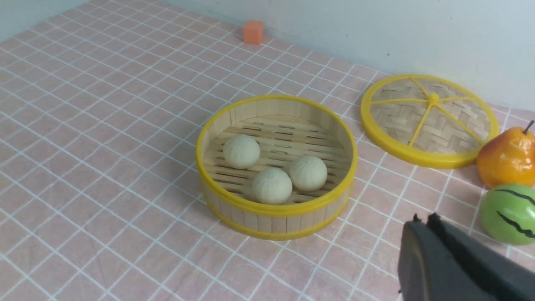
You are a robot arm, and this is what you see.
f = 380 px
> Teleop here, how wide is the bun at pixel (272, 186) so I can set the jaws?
approximately 5.1 centimeters
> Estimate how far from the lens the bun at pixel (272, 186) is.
approximately 46.1 centimeters
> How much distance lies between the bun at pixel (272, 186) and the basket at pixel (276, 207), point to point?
approximately 2.9 centimeters
